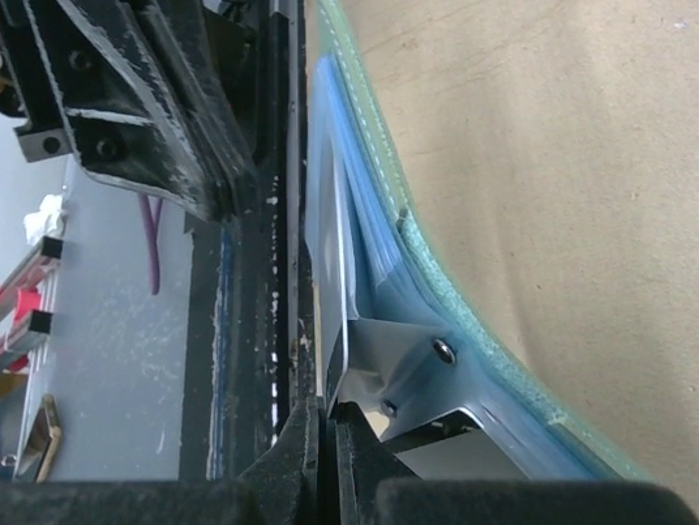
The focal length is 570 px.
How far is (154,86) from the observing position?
16.6 centimetres

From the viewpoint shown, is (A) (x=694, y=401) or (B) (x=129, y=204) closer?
(A) (x=694, y=401)

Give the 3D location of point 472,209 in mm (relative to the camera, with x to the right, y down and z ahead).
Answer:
(56, -24, 262)

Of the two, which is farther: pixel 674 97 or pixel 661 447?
pixel 674 97

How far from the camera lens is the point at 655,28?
0.711 ft

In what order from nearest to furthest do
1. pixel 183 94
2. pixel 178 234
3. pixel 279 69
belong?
pixel 183 94 → pixel 279 69 → pixel 178 234

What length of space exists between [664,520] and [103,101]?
20.4 cm

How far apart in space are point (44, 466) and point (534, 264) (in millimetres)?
599

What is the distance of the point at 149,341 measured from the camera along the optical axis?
48.6 centimetres

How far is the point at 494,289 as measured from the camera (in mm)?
242

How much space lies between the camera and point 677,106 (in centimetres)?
20.3

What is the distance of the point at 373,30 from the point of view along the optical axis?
0.36 m

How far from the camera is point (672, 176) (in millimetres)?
198

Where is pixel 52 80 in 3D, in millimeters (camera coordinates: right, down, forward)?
(-99, -61, 189)

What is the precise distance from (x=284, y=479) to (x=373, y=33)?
322 mm

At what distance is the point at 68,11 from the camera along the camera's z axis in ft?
0.56

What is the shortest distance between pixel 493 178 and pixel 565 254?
0.05 metres

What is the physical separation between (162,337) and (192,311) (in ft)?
0.17

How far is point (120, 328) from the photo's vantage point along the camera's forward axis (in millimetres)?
546

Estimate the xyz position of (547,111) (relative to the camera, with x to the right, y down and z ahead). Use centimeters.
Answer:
(8.4, -6.4, 24.5)

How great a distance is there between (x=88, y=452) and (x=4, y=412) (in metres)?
0.67

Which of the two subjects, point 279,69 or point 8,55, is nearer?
point 8,55

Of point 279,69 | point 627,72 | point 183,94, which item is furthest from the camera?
point 279,69
